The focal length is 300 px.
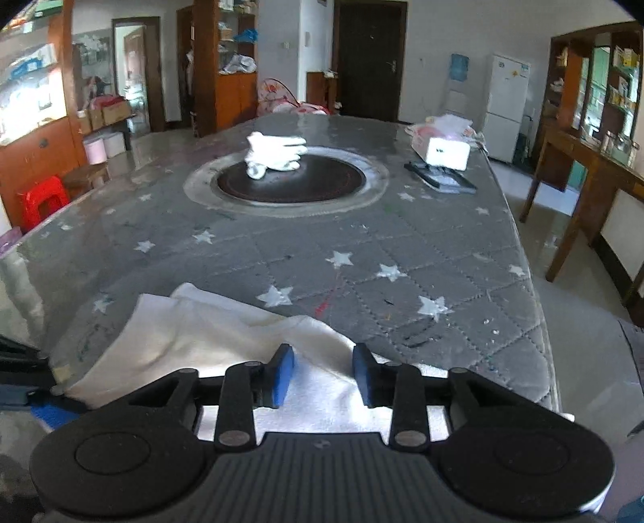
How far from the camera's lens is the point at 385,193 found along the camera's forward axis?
39.2cm

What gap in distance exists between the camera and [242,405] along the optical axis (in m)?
0.069

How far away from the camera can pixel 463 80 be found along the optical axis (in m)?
2.999

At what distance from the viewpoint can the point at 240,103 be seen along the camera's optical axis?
3.072 meters

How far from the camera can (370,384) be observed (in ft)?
0.308

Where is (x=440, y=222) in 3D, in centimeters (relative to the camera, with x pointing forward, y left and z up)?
(33.5, -14.2, 6.7)

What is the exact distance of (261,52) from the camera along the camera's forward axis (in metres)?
2.906

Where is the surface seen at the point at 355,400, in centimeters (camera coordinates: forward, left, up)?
(13.5, -1.6, -5.9)

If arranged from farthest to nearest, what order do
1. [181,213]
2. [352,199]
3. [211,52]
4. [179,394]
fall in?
[211,52] > [352,199] > [181,213] > [179,394]

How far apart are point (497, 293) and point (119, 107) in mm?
4309

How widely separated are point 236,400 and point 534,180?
233.0 cm

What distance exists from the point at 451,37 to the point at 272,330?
4.460 m

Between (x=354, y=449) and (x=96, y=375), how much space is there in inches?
5.89

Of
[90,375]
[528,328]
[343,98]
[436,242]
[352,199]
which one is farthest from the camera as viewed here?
[343,98]

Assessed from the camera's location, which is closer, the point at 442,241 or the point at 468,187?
the point at 442,241

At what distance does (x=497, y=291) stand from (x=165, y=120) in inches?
200.82

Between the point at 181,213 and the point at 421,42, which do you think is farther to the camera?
the point at 421,42

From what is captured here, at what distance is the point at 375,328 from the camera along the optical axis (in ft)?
0.684

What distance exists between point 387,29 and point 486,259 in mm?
4472

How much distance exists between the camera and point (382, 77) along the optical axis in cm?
352.8

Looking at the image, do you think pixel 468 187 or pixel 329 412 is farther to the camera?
pixel 468 187

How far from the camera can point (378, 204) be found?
0.362m

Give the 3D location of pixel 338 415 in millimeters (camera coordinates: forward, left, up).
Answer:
(130, -8, -65)
